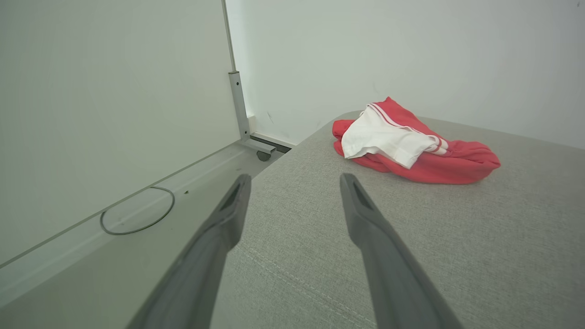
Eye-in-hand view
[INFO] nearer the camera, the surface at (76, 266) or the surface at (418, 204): The surface at (418, 204).
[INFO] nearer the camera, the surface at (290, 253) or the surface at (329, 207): The surface at (290, 253).
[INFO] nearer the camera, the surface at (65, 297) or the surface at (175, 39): The surface at (65, 297).
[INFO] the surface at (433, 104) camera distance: 25.3 in.
